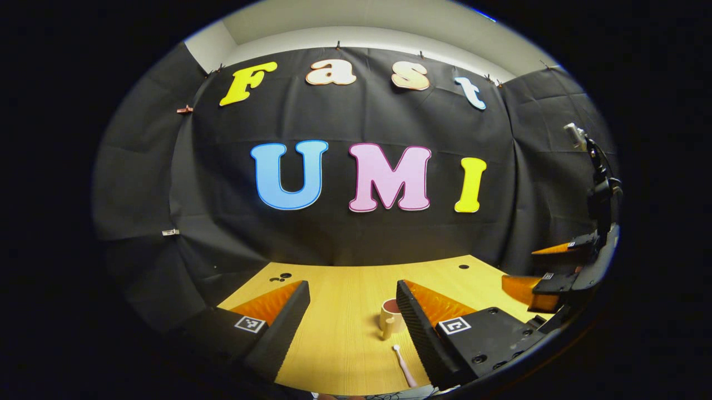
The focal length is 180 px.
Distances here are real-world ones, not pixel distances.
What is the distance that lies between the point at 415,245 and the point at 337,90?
869 mm

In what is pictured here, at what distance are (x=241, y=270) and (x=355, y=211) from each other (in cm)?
62.1

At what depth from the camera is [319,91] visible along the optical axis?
0.62m

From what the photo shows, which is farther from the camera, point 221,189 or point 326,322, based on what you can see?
point 221,189

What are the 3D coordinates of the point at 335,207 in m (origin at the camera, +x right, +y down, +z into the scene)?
(-0.082, 0.008, 0.716)

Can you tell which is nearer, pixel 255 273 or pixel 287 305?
pixel 287 305

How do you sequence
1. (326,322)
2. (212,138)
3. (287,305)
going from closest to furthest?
1. (287,305)
2. (326,322)
3. (212,138)

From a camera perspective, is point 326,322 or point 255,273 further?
point 255,273

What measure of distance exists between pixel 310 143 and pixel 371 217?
423mm

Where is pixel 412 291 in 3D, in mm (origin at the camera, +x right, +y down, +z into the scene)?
(45, 77, 121)

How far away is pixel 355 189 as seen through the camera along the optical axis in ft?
2.32

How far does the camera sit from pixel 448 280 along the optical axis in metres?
0.61

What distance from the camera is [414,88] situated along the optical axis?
0.64 m

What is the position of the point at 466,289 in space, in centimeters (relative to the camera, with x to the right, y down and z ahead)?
(42.7, 36.7, 52.0)

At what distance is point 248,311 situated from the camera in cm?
8.1

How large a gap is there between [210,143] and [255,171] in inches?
13.28

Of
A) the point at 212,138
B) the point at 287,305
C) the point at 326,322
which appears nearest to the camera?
the point at 287,305

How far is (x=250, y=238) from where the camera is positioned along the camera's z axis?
68.5 centimetres

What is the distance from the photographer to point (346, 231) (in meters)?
0.74

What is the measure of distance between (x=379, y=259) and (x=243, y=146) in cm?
83.7

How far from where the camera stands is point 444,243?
30.66 inches

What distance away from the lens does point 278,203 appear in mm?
664

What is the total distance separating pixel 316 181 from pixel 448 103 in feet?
2.56
